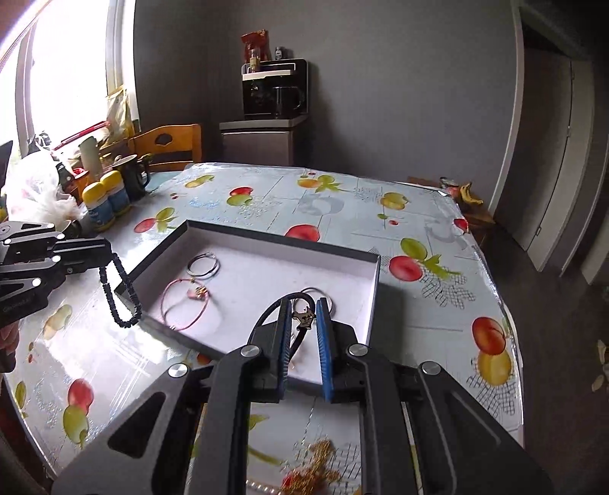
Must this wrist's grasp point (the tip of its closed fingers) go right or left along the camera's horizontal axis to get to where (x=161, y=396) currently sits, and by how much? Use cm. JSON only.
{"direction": "left", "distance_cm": 4.5}

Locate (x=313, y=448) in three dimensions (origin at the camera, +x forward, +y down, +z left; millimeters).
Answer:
(142, 164, -10)

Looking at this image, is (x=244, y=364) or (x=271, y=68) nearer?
(x=244, y=364)

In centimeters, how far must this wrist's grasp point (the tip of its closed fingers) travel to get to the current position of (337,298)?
14.7

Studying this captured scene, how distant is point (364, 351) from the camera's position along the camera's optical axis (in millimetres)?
77

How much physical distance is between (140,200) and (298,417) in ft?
1.994

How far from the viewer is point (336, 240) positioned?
0.360 m

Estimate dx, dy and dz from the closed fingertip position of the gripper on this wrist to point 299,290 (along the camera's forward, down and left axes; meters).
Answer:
(0.150, 0.012, 0.003)

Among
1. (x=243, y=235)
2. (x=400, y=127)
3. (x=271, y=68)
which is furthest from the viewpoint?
(x=400, y=127)

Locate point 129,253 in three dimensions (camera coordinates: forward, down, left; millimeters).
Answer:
(340, 7, 308)

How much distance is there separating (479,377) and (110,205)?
2.367 feet

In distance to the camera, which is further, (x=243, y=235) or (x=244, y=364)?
(x=243, y=235)

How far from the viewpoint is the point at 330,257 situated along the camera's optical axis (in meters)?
0.293

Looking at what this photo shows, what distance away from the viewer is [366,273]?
0.942ft

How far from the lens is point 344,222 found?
0.400 meters

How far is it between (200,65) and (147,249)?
1.456 m

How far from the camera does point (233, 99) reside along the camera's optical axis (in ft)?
4.137

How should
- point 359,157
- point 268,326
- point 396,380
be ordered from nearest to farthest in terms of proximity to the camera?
1. point 396,380
2. point 268,326
3. point 359,157

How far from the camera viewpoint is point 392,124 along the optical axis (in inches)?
44.39

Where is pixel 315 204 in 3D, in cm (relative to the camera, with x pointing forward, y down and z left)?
(45.3, -8.9, -2.8)

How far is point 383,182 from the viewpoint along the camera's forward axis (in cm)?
54.4

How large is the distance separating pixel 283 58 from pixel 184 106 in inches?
25.95

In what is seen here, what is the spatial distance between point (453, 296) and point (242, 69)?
4.928 feet

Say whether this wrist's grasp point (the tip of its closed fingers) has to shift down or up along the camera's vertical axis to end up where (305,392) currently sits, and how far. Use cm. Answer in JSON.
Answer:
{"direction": "down", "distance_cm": 8.9}

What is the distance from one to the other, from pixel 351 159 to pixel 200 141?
0.928 m

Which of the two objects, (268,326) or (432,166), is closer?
(268,326)

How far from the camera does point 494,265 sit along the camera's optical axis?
4.251ft
